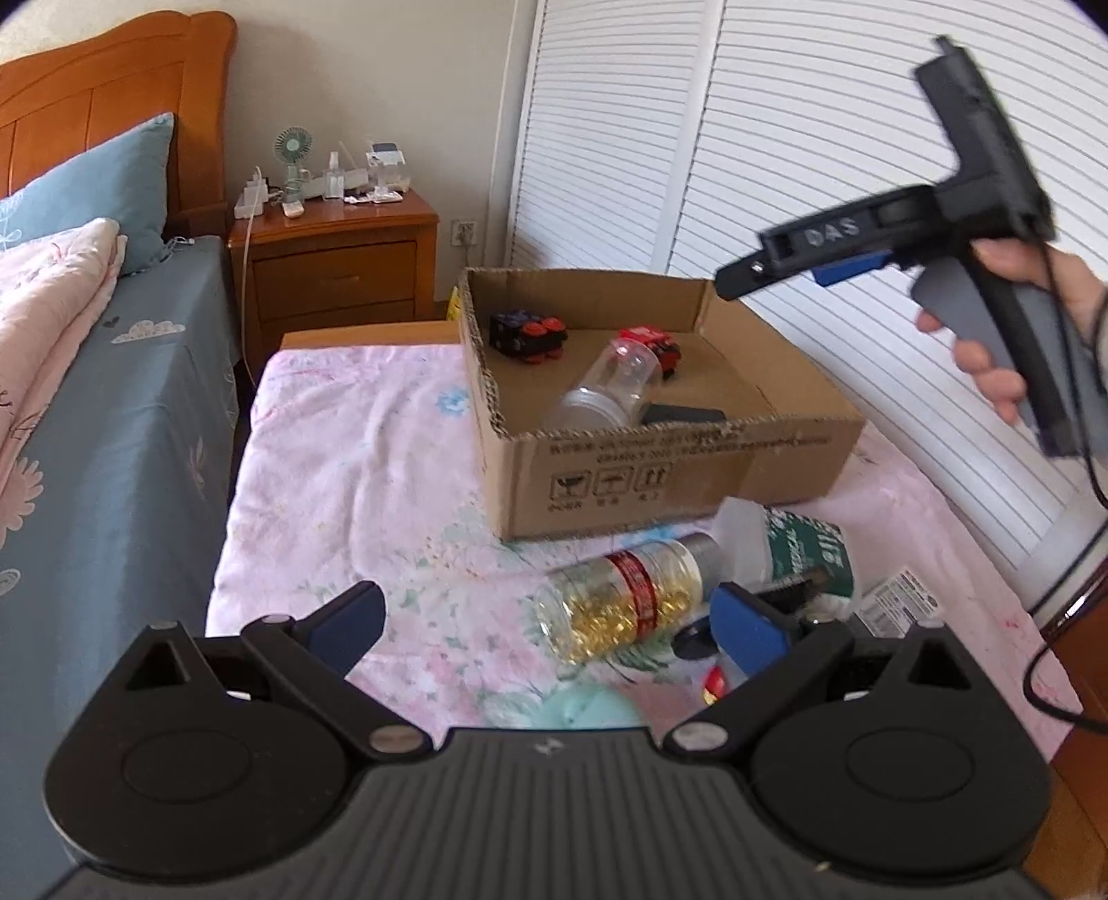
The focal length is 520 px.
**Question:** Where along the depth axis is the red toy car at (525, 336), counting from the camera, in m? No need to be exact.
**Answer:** It's 0.40 m away.

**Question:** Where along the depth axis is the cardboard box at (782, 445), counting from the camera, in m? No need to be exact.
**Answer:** It's 0.29 m away.

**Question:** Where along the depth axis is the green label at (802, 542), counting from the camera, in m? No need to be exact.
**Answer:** It's 0.26 m away.

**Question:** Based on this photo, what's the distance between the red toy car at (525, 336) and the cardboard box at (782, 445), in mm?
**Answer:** roughly 213 mm

